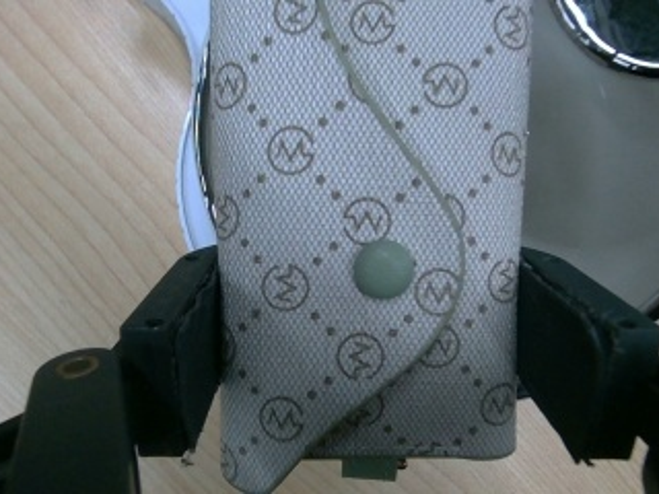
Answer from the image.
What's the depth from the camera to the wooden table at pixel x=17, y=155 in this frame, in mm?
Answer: Approximately 185 millimetres.
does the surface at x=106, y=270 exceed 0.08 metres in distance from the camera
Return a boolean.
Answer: True
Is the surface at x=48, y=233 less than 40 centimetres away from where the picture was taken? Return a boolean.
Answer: True
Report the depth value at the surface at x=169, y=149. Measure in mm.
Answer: I'd say 191 millimetres.
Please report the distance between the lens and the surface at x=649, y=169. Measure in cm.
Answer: About 11.0 centimetres.
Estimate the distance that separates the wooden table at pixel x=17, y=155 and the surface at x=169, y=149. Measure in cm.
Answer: It's about 6.3 centimetres.
